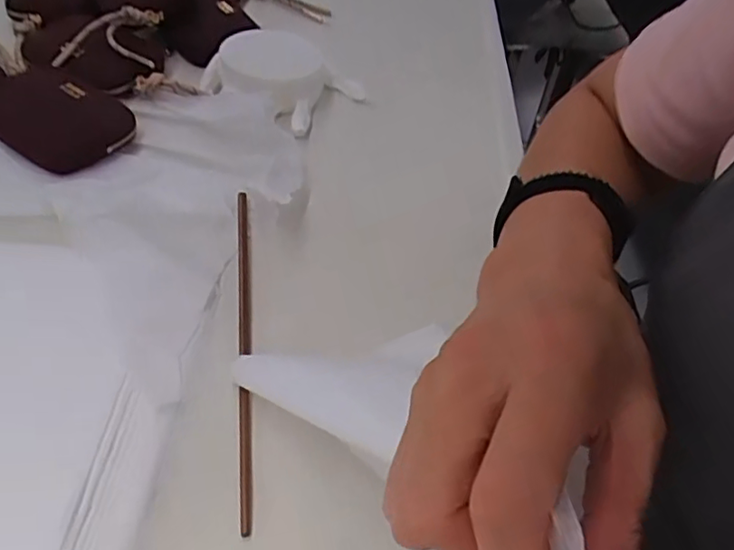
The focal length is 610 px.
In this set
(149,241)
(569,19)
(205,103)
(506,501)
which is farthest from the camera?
(569,19)

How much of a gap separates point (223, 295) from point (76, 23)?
39.1 centimetres

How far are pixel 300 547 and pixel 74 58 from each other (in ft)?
1.588

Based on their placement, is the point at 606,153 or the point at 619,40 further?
the point at 619,40

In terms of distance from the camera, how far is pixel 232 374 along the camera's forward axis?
13.69 inches

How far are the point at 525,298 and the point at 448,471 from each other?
72mm

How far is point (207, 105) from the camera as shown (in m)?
0.523

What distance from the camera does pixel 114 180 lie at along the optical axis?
1.478ft

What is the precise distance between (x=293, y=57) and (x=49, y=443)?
1.542 feet

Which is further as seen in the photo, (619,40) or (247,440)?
(619,40)

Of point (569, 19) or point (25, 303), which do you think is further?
point (569, 19)

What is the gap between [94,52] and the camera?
21.82 inches

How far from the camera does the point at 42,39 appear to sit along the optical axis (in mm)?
648

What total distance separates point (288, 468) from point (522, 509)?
0.585 ft

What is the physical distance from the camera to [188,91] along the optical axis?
0.546 metres

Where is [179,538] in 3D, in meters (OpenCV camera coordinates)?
(-0.090, 0.126, 0.294)

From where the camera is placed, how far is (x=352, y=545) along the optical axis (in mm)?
280

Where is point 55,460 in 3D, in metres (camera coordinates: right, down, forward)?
(-0.236, 0.141, 0.465)

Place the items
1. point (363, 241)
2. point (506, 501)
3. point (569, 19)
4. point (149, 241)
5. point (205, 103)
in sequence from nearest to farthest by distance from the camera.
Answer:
point (506, 501), point (149, 241), point (205, 103), point (363, 241), point (569, 19)

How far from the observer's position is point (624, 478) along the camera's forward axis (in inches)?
7.36

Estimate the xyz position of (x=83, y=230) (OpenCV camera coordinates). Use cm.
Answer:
(-18.4, -2.9, 40.0)

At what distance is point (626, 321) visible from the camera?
8.12 inches

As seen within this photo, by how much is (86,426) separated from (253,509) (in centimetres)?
22.3
